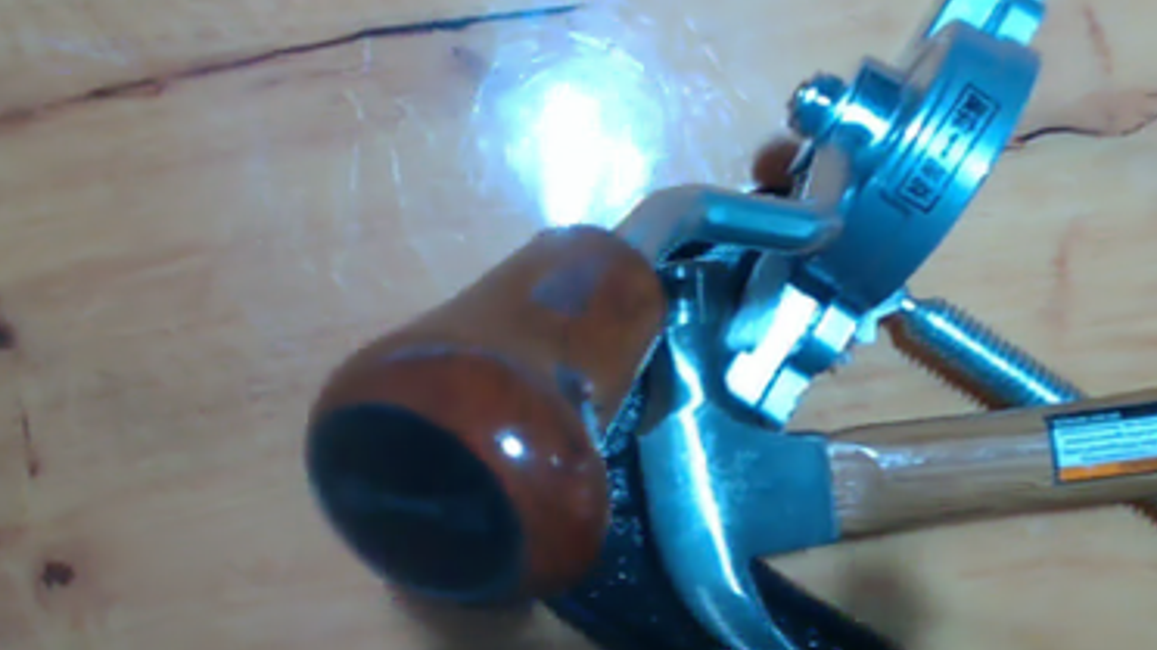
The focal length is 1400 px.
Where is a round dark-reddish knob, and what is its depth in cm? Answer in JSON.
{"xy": [455, 464], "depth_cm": 18.6}
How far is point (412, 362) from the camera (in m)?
0.19
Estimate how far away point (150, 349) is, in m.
0.41
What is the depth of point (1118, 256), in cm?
41.4
